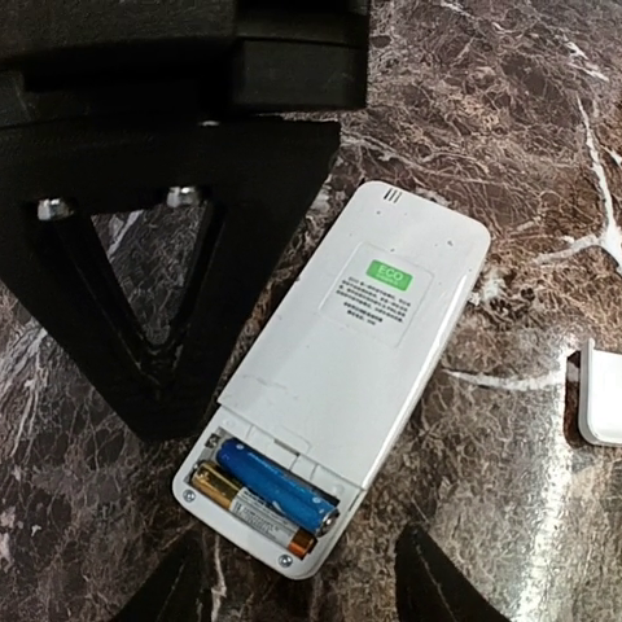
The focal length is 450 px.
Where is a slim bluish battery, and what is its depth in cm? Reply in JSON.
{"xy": [292, 498], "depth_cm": 12.1}
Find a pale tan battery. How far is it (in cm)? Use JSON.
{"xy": [210, 480], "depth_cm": 13.1}
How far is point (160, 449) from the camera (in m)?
0.151
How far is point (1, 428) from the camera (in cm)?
16.2
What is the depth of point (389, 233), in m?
0.154
